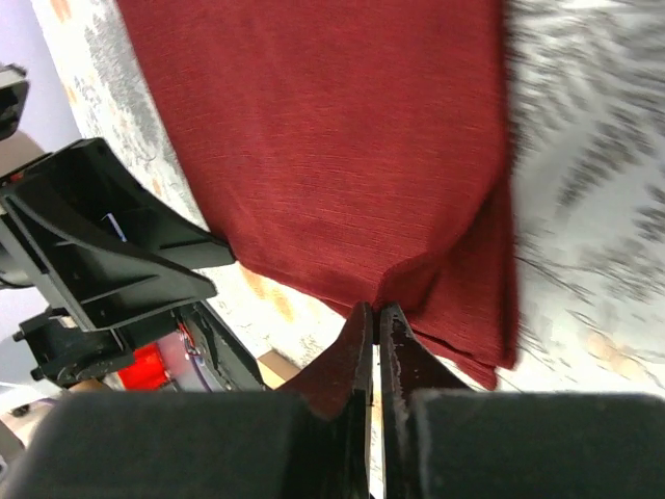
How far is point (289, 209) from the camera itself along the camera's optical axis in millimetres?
235

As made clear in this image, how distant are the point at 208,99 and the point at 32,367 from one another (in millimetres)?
374

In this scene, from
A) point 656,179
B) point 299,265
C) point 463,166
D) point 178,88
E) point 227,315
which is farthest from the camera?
point 227,315

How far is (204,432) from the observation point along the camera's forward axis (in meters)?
0.03

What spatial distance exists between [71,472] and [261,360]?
13.41 inches

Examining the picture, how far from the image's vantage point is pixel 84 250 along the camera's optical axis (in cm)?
28.3

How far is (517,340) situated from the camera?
0.492 feet

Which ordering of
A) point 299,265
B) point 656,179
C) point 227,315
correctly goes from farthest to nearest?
point 227,315 → point 299,265 → point 656,179

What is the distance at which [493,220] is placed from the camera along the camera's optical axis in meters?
0.13

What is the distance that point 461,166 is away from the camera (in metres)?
0.14

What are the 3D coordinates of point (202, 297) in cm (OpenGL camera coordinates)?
(-8.3, -3.1, -29.8)

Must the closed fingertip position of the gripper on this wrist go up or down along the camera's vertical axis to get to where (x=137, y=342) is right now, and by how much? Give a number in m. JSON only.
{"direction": "down", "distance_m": 0.085}

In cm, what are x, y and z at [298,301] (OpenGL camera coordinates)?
(-2.0, -3.3, -28.7)

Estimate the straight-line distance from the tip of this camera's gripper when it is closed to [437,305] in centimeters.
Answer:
3.1

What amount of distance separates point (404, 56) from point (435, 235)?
60 mm

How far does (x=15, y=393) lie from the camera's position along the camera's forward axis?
471 millimetres

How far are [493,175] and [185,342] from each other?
59.7 cm

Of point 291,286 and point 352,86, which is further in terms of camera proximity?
point 291,286

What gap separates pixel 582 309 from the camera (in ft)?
0.41

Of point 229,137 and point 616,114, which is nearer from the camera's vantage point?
point 616,114

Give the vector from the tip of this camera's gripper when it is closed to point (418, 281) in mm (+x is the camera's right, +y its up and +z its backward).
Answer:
(16, 9, -13)

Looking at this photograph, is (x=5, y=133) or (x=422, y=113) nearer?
(x=422, y=113)

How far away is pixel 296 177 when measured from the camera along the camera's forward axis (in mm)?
218

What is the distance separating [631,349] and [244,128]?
7.82 inches

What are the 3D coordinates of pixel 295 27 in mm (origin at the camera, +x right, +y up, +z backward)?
(-14, 86, -176)

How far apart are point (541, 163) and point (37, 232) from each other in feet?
0.88

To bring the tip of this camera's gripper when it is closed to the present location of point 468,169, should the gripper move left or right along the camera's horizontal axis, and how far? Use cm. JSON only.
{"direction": "right", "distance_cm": 2.6}
